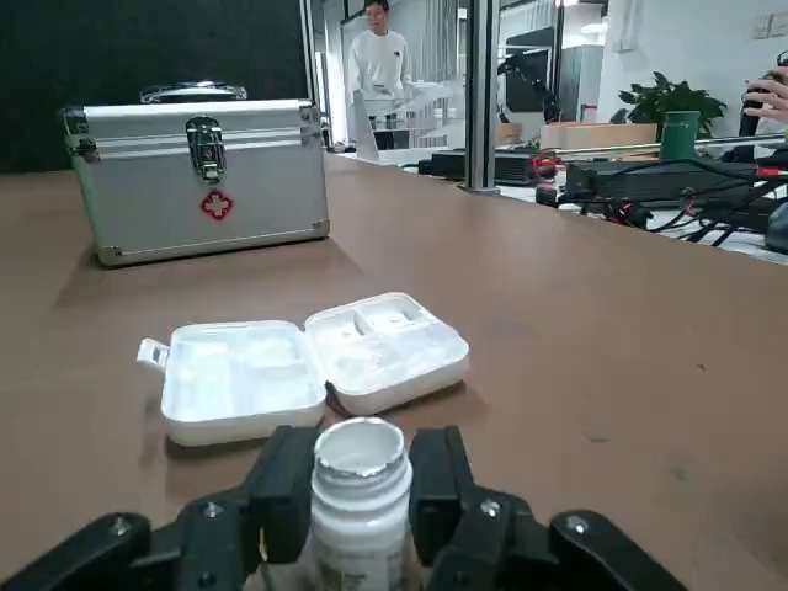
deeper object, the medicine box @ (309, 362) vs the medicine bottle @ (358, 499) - the medicine box
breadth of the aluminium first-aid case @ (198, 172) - 15.2 cm
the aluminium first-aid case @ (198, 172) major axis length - 24.1 cm
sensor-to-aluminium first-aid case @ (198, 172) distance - 49.2 cm
